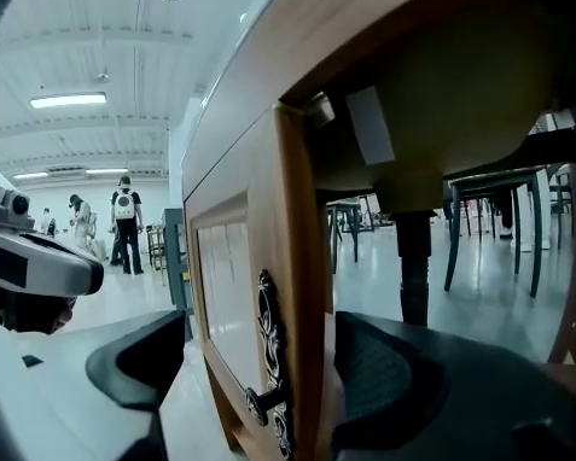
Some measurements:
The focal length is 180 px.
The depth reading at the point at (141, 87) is 171 cm.
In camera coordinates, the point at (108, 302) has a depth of 127 cm.
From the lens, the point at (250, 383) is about 14 cm away.
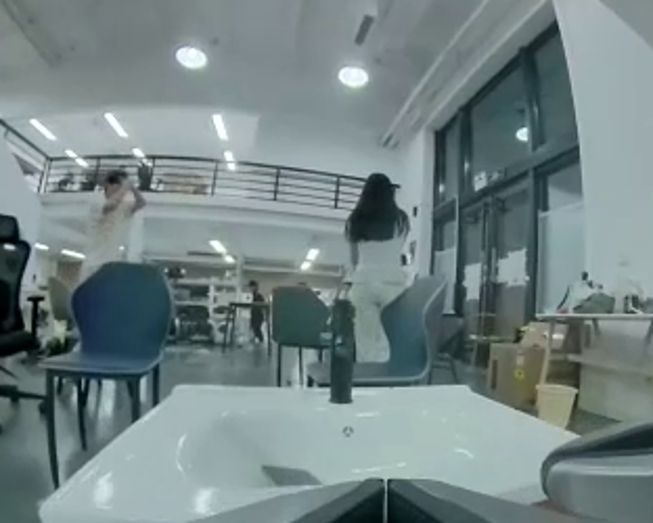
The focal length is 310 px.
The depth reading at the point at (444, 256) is 516 cm.
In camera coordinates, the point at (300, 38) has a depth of 489 cm.
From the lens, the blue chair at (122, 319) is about 123 cm away.
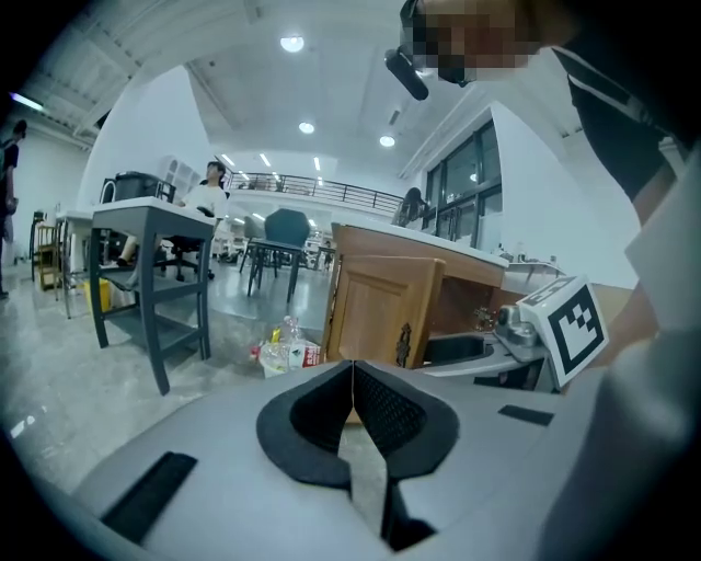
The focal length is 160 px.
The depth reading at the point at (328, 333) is 41 cm.
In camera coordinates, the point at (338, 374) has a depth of 9 cm.
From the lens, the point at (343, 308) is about 37 cm away.
